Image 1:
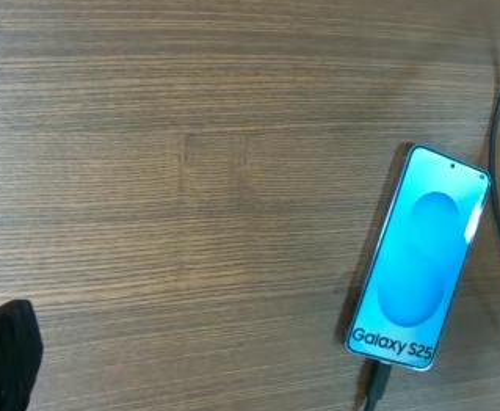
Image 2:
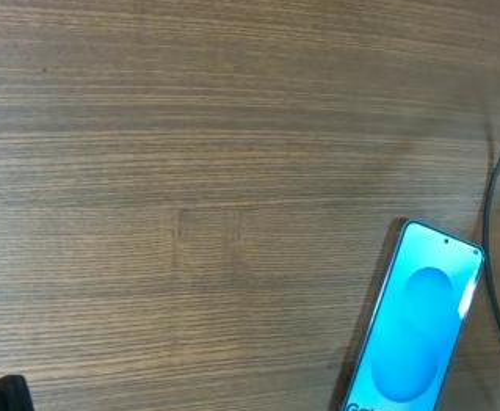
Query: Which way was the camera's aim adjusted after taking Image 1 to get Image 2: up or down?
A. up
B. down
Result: A. up
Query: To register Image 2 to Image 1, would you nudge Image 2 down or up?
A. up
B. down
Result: A. up
